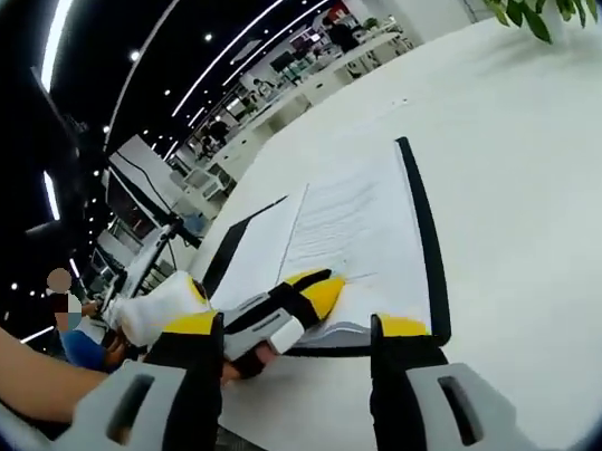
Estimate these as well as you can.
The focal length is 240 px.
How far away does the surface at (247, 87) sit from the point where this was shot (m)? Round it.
around 5.3 meters
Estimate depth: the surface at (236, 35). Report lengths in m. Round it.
around 3.8 meters
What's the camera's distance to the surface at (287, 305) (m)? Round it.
around 0.2 meters
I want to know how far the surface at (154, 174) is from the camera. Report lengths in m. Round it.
around 4.2 meters
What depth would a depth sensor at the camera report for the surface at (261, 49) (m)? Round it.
around 5.1 meters
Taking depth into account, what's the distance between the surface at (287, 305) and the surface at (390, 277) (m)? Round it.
around 0.1 meters
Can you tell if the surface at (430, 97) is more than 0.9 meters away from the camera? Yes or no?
no
